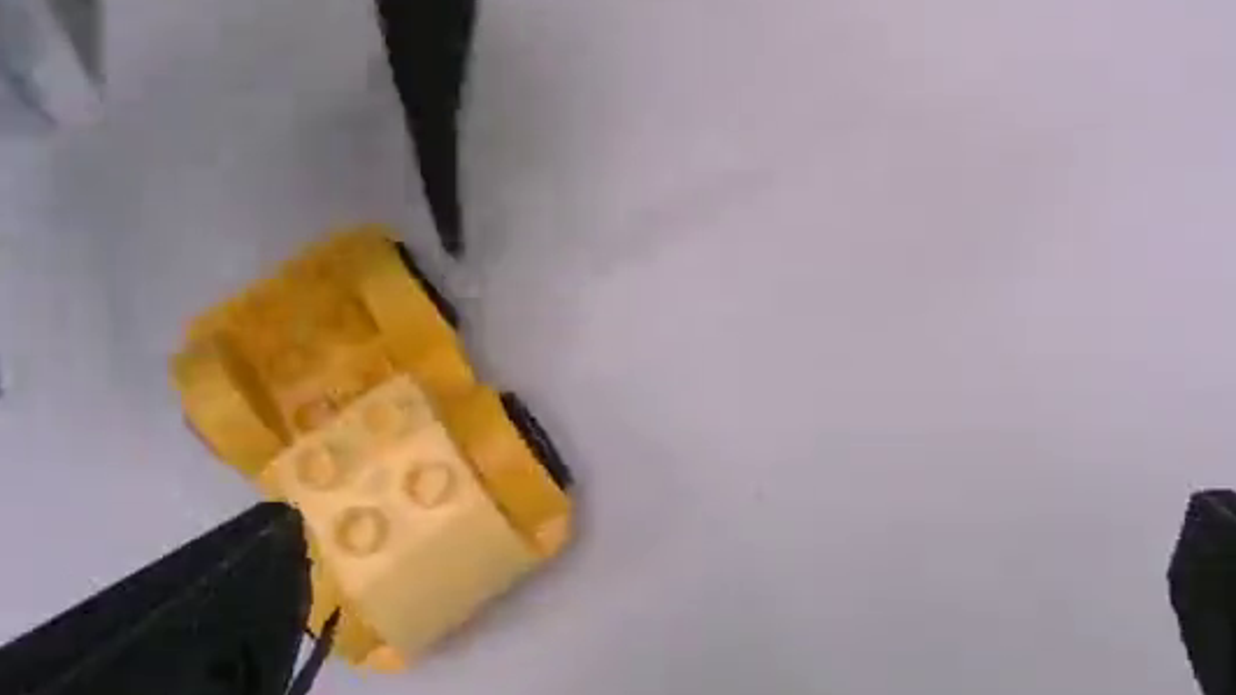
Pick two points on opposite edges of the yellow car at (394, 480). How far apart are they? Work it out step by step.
Physical size ≈ 9.3 cm
Endpoints: (261, 281), (478, 606)
Size in pixels = √((478 − 261)² + (606 − 281)²) = 391 px
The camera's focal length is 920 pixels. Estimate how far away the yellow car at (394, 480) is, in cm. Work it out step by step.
Distance = focal length × physical size / size in pixels = 920 × 9.3 / 391 = 21.9 cm
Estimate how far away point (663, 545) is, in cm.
22.1
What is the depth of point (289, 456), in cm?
18.8
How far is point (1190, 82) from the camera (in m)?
0.275
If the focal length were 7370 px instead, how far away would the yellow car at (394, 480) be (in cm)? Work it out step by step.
Distance = focal length × physical size / size in pixels = 7370 × 9.3 / 391 = 175.3 cm
